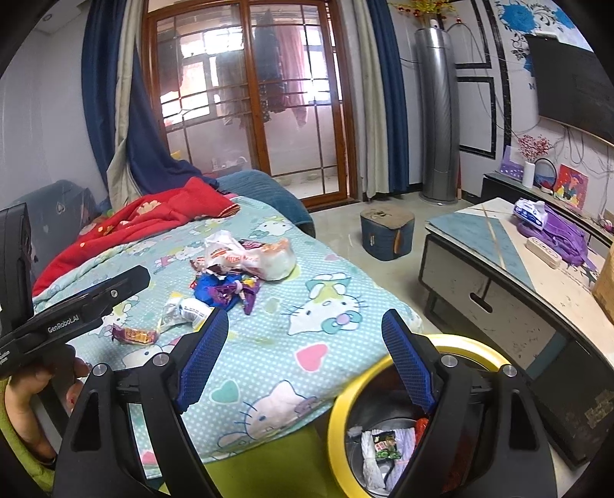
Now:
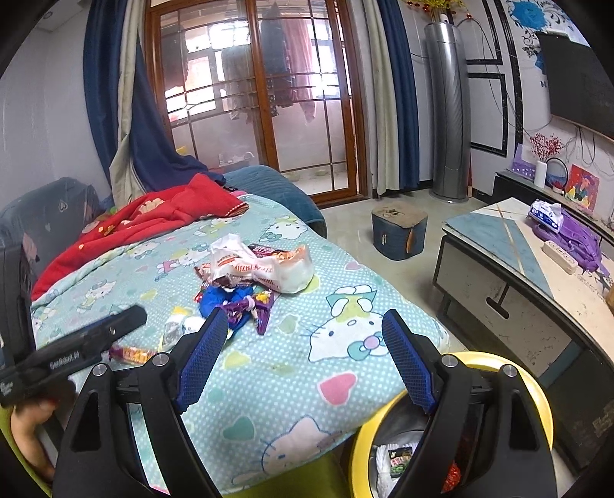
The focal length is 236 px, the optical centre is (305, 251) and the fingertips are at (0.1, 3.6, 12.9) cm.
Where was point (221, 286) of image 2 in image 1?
[213, 273]
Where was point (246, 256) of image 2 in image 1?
[236, 249]
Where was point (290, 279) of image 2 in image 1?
[273, 266]
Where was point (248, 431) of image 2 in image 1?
[233, 394]
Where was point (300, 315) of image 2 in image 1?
[282, 298]
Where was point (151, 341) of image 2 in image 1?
[150, 324]
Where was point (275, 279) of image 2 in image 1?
[261, 267]
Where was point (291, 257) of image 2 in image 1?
[275, 248]
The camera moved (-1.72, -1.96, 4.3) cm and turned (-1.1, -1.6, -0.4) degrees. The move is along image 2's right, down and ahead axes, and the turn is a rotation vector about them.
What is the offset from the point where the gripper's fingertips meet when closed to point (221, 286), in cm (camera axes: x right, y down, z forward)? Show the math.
In image 1: (213, 273)
Lens distortion: small
Corrected for the turn = (213, 273) rotated by (1.1, 1.6, 0.4) degrees = (221, 268)
Disparity in y = 268 - 286 = -18 px
Pixels from centre = 268 - 251 = 17 px
Depth = (focal length * move down - pixels from centre * move ahead) / disparity = (236 * (-1.96) - 17 * 4.3) / (-18) = (-462.56 - 73.1) / (-18) = -535.66 / (-18) = 29.8 cm
Right of the camera: about -11.2 cm
Down from the camera: about 4.6 cm
Offset = (right, down, depth) - fingertips = (-11.2, 4.6, 29.8) - (0.1, 3.6, 12.9) = (-11.3, 1.0, 16.9) cm
Would closing now pinch that exact spot? no
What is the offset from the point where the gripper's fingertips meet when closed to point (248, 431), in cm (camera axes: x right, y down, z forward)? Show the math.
In image 1: (233, 394)
Lens distortion: too large to triangulate
Depth by eye: about 15.6 cm
Right of the camera: about -4.9 cm
Down from the camera: about 15.6 cm
Offset = (right, down, depth) - fingertips = (-4.9, 15.6, 15.6) - (0.1, 3.6, 12.9) = (-5.0, 12.0, 2.7) cm
Would closing now pinch that exact spot? no
